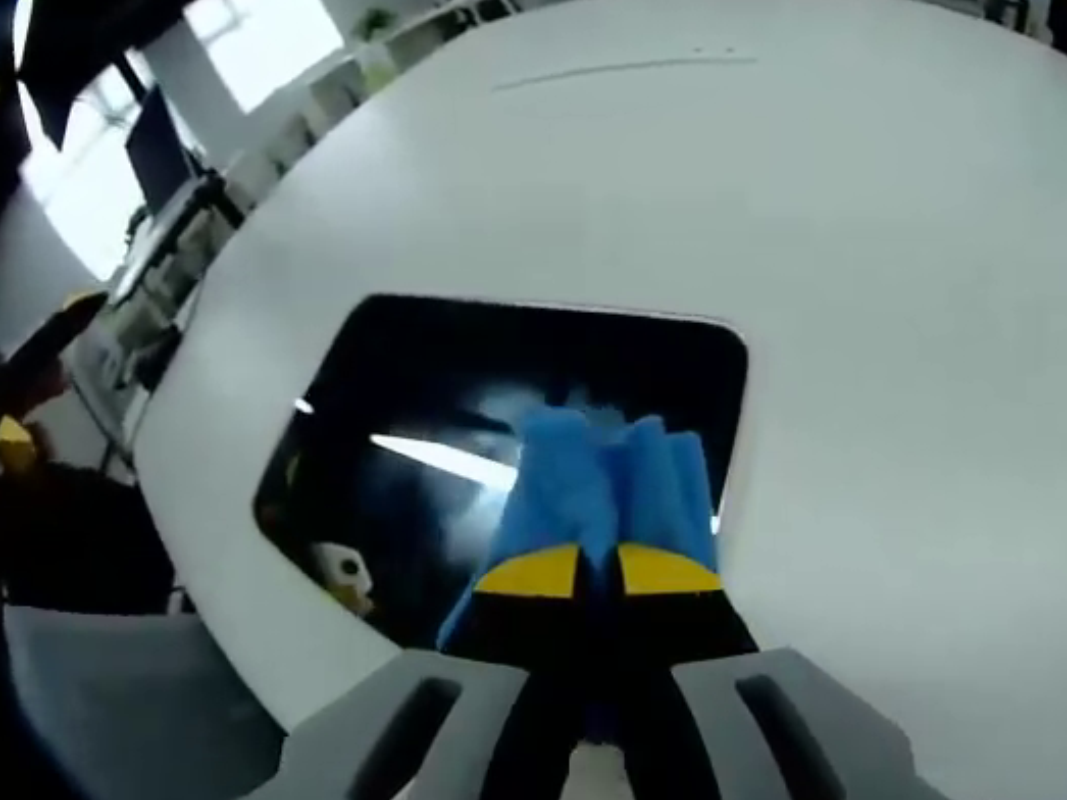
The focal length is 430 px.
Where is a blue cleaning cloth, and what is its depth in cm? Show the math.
Pixel: (596, 488)
Opposite edges: (511, 493), (707, 485)
Apparent size = √((707 − 511)² + (493 − 485)²) = 196 px
Actual size ≈ 5.6 cm
Depth = focal length × actual size ÷ apparent size = 430 × 5.6 ÷ 196 = 12.3 cm
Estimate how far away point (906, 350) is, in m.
0.13
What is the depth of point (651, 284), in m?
0.19
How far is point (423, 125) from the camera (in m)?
0.44
